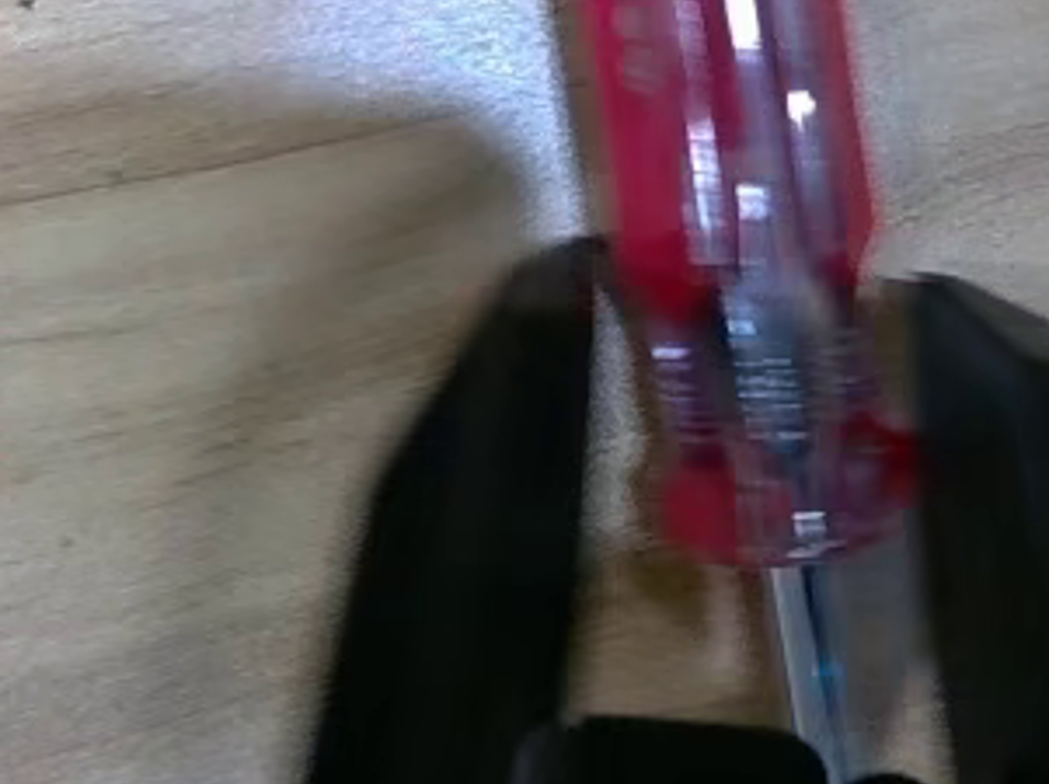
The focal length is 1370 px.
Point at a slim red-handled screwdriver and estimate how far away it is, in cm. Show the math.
Position in the image: (702, 19)
Edges: (612, 168), (861, 131)
Span in the image = √((861 − 612)² + (168 − 131)²) = 252 px
True span ≈ 2.0 cm
Depth = focal length × true span / span in the image = 1370 × 2.0 / 252 = 10.9 cm
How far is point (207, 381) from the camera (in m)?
0.116
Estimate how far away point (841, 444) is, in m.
0.107
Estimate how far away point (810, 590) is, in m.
0.119
